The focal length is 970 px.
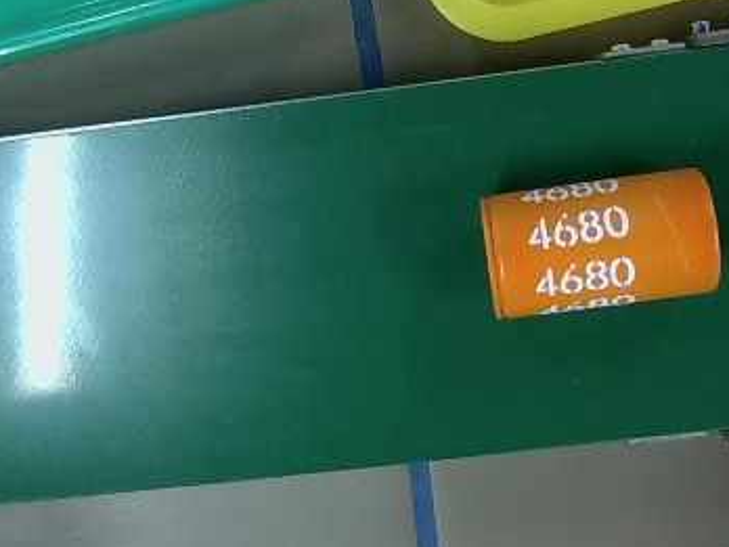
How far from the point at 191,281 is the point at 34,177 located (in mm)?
75

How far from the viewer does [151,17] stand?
0.42 m

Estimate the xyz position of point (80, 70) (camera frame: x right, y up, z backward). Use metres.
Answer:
(-0.130, 0.093, -0.454)

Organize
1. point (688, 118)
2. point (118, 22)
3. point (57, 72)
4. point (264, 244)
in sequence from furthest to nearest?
point (57, 72) > point (118, 22) > point (264, 244) > point (688, 118)

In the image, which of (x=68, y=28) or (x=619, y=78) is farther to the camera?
(x=68, y=28)

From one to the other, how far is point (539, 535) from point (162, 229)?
0.760ft

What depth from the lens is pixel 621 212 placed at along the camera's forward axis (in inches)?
13.58

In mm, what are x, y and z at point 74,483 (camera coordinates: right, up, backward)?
(-119, -86, -411)

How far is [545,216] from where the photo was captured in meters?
0.35

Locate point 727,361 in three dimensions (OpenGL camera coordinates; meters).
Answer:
(0.143, -0.035, -0.377)

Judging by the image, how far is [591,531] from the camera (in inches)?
18.33

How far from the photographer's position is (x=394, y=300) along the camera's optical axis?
0.39 m

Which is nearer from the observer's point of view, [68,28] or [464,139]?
[464,139]

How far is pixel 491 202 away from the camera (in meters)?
0.35

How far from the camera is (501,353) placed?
1.266ft

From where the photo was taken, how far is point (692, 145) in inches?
14.43

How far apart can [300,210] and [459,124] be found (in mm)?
71

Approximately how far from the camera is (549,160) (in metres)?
0.37

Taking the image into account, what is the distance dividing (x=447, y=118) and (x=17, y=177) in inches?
6.78

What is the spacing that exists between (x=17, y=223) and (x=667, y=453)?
30.6cm

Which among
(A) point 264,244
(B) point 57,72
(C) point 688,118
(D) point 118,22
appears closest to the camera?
(C) point 688,118

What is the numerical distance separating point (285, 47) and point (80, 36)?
0.09m

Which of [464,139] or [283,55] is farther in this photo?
[283,55]
